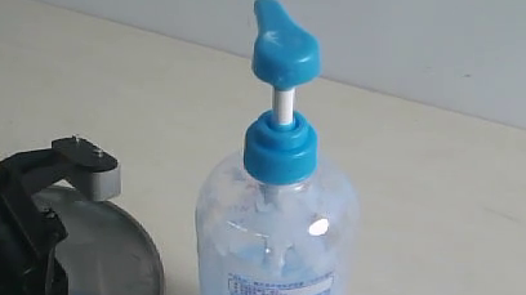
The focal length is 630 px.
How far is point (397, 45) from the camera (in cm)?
65.8
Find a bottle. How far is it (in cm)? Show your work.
Pixel: (277, 210)
Edges: (204, 185), (358, 211)
Apparent span = √((358 - 204)² + (211 - 185)²) = 156 px
Physical span ≈ 8.1 cm
Depth = focal length · physical span / apparent span = 630 · 8.1 / 156 = 32.7 cm
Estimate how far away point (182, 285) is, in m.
0.514
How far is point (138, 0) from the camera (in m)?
0.765
